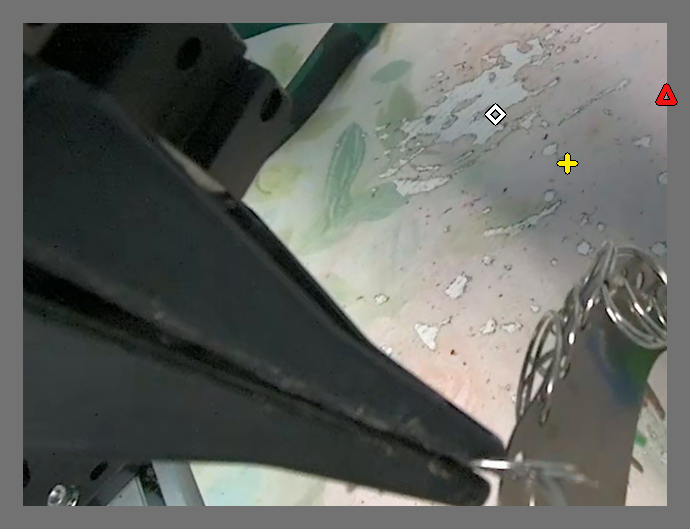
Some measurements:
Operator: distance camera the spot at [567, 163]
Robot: The photo places the spot at [567, 163] at a depth of 31.2 cm.
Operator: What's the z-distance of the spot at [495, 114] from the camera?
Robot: From the viewpoint of this photo, the spot at [495, 114] is 35.2 cm away.
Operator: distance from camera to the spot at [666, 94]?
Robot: Seen from the camera, the spot at [666, 94] lies at a depth of 29.3 cm.
